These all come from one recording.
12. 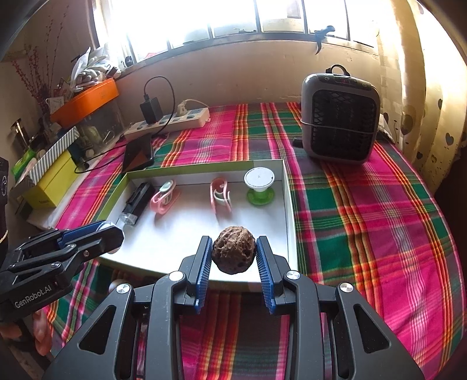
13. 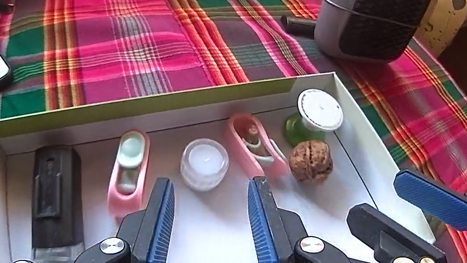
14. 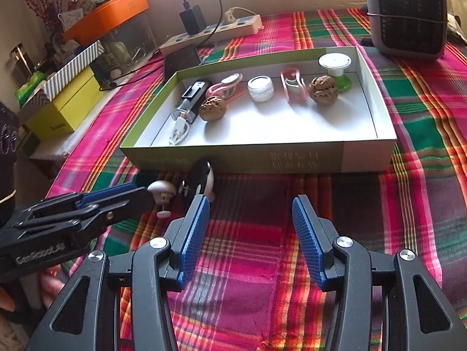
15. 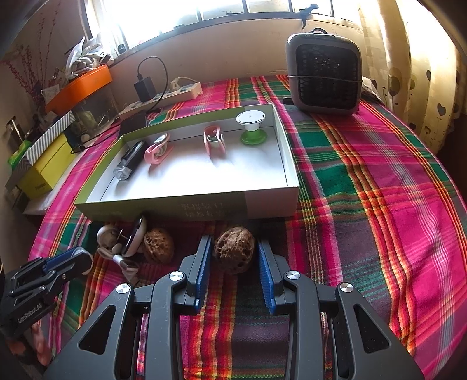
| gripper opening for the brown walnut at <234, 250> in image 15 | 27 mm |
